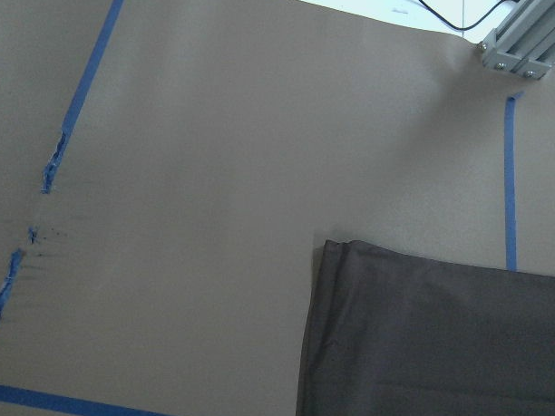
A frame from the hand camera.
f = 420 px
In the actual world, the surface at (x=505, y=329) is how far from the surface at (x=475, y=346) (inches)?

1.3 inches

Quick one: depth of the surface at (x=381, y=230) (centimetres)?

36.6 centimetres

